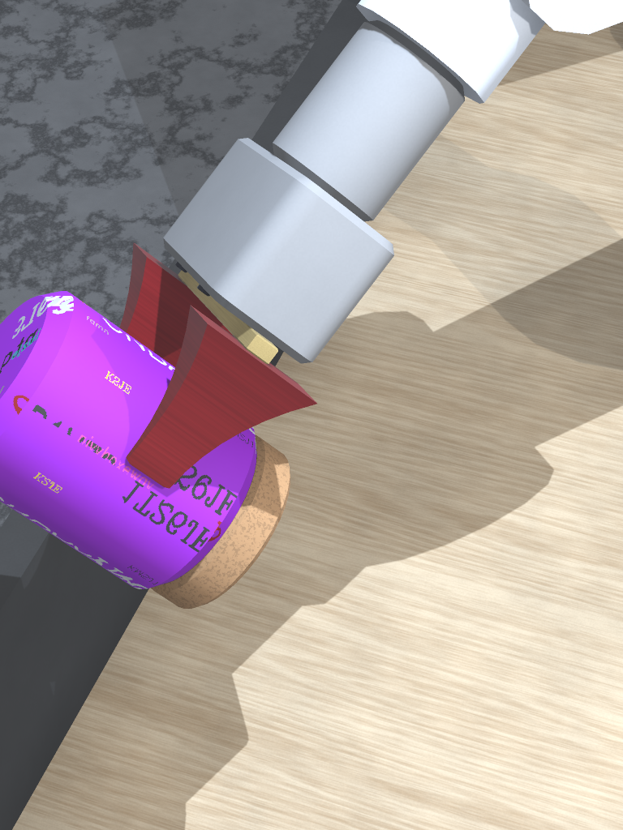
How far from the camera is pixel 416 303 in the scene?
3.581 feet

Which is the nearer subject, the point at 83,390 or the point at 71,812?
the point at 83,390

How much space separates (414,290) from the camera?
1.099m

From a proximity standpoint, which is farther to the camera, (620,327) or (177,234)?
(620,327)

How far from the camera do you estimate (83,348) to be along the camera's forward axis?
64.8 cm

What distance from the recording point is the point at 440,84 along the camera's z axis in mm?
658

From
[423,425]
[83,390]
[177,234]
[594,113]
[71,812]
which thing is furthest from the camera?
[594,113]

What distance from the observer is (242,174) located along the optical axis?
0.680m

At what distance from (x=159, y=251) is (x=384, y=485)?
1.083 m

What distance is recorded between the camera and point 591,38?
4.094 feet

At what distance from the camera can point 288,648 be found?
3.071 feet

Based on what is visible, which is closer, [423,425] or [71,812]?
[71,812]

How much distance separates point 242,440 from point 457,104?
0.132 m

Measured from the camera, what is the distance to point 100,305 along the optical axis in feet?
6.557

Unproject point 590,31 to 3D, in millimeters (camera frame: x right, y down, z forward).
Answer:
(92, -126, 668)

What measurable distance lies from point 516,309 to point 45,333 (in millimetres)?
480

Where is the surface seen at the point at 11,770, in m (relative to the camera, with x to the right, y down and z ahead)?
(-0.126, 0.150, 0.859)

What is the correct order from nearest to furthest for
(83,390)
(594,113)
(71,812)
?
(83,390) < (71,812) < (594,113)

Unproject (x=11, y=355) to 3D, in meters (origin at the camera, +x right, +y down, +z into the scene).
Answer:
(-0.097, -0.019, 0.658)

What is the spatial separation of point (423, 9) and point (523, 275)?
46.4 centimetres

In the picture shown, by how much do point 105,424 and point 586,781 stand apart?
1.098ft

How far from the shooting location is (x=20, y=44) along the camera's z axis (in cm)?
230.3

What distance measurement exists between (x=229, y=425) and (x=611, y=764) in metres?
0.323
